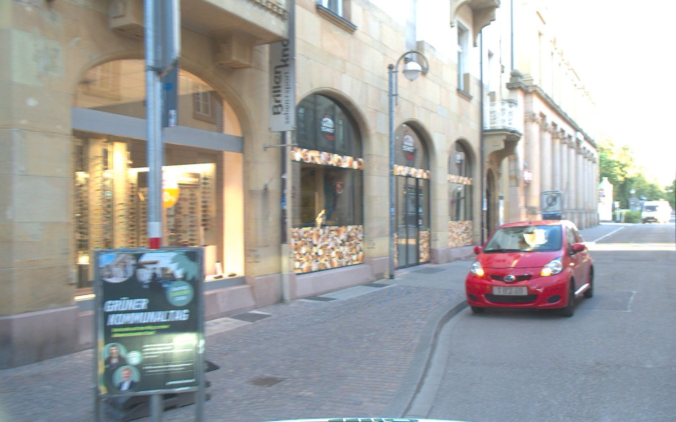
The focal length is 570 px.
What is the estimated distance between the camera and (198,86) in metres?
9.17

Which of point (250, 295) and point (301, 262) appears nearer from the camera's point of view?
point (250, 295)

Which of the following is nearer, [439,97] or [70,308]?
[70,308]

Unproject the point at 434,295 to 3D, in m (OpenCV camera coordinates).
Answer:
(1.68, 1.56, 10.53)

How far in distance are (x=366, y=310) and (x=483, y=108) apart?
12776mm

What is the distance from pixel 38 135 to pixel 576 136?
40.5 m

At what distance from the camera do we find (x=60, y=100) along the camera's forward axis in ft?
19.6

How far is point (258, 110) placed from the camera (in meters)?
8.96

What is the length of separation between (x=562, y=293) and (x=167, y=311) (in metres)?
6.47

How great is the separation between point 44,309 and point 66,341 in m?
0.43

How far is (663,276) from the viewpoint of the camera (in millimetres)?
13658

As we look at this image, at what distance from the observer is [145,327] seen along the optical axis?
3596 mm

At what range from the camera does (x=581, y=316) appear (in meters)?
8.66

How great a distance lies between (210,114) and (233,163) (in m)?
1.06

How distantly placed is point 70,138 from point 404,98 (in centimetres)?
923

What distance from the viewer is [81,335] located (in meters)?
6.12

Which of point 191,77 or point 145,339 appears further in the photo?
point 191,77

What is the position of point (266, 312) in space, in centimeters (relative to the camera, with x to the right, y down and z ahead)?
(-118, 153, 872)

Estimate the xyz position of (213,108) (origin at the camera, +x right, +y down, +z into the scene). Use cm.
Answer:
(-216, -158, 947)

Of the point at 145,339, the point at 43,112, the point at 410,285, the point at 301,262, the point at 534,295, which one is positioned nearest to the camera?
the point at 145,339

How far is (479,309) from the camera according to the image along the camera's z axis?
30.4 ft

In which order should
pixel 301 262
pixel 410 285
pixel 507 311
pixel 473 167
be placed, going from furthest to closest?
pixel 473 167
pixel 410 285
pixel 301 262
pixel 507 311

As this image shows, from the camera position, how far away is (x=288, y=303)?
9.36 m
